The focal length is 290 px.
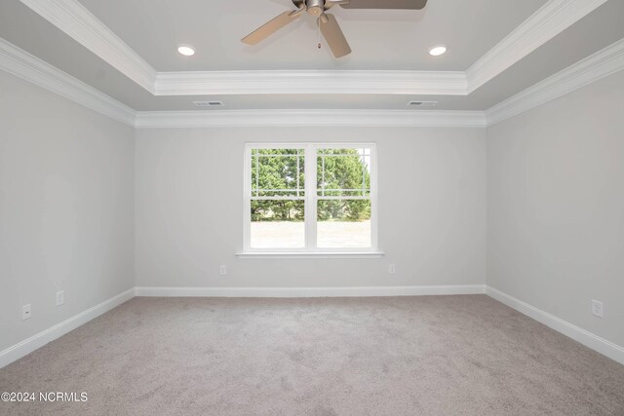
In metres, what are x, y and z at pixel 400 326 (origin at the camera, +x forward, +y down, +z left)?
(2.99, 1.21, -0.90)

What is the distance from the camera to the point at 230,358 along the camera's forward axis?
2.41 metres

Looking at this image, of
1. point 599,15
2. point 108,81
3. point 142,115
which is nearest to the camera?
point 599,15

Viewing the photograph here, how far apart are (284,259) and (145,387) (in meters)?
2.15

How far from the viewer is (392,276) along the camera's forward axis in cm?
397

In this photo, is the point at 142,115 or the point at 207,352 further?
the point at 142,115

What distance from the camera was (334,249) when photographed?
13.3ft

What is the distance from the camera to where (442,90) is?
3.27 metres

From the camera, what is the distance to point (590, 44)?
89.0 inches

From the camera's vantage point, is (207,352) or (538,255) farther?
(538,255)

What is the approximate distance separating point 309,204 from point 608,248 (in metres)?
2.99

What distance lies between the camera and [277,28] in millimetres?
1911

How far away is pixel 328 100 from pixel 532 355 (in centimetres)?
317

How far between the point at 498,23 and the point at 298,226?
2.97 m

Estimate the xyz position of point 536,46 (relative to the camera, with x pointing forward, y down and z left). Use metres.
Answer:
(2.31, -1.27, -1.76)

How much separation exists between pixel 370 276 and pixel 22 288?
3546 millimetres

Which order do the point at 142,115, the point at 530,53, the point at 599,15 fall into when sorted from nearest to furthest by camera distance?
1. the point at 599,15
2. the point at 530,53
3. the point at 142,115

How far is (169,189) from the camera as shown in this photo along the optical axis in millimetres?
3928

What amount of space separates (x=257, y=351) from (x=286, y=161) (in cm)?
244

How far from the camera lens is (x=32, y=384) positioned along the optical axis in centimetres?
205

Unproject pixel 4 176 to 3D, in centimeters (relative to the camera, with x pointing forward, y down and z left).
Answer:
(229, -24, 240)

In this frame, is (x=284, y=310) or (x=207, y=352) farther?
(x=284, y=310)

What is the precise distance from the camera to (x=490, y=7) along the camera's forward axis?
7.02 ft
